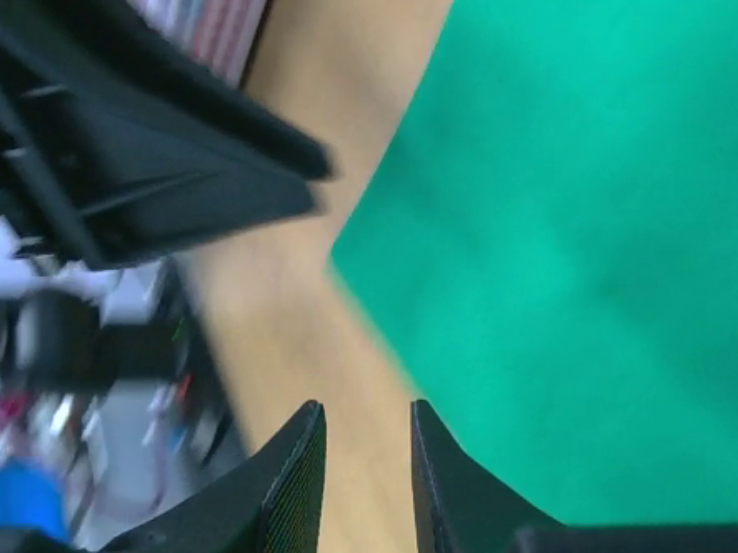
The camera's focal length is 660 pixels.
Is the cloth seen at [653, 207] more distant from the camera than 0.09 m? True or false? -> true
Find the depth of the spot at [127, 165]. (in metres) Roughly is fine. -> Estimated at 0.21 m.
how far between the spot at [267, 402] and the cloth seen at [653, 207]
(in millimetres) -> Just about 286 mm.
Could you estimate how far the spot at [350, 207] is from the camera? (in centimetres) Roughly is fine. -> It's about 34 cm away.
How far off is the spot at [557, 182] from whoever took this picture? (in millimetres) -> Approximately 228 mm.
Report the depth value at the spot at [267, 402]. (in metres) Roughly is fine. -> Maybe 0.42 m.
